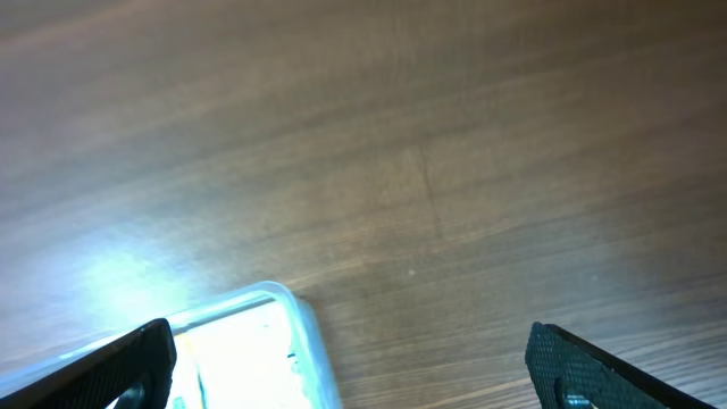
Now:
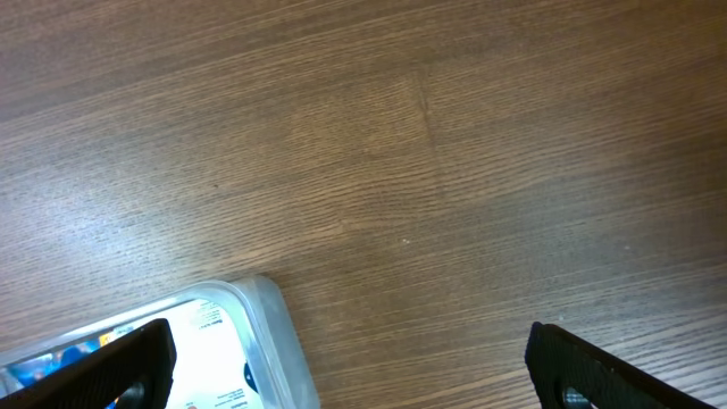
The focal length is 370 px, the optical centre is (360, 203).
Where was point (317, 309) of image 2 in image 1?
[341, 327]
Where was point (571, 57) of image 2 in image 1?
[535, 132]
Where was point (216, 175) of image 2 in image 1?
[268, 221]
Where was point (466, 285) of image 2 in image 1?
[461, 308]
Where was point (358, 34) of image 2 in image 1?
[375, 120]
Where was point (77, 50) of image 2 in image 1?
[177, 134]
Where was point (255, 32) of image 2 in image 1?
[300, 120]
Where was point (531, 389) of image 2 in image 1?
[525, 397]
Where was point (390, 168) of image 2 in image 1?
[399, 216]
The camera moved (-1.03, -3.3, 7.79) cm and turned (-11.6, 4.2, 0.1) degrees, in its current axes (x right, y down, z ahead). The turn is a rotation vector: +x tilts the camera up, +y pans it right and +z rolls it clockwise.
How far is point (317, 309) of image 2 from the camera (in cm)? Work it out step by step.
Match in image 1: (341, 327)
Lens distortion: small
Without the rotation = (341, 327) rotated by (11.6, -4.2, -0.1) degrees = (315, 248)
Shift in y = 248 − 309 = -61 px
Pixels from centre = 248 − 203 = 45 px
Depth = (focal length × move down − pixels from centre × move ahead) / shift = (370 × (-3.3) − 45 × 7.79) / (-61) = (-1221 − 350.55) / (-61) = -1571.55 / (-61) = 25.8 cm
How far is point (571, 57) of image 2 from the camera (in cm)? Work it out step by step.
Match in image 1: (535, 132)
Lens distortion: small
Without the rotation = (535, 132) rotated by (11.6, -4.2, -0.1) degrees = (512, 53)
Shift in x = 512 − 571 = -59 px
Pixels from centre = 512 − 360 = 152 px
Depth = (focal length × move right − pixels from centre × move ahead) / shift = (370 × (-1.03) − 152 × 7.79) / (-59) = (-381.1 − 1184.08) / (-59) = -1565.18 / (-59) = 26.5 cm
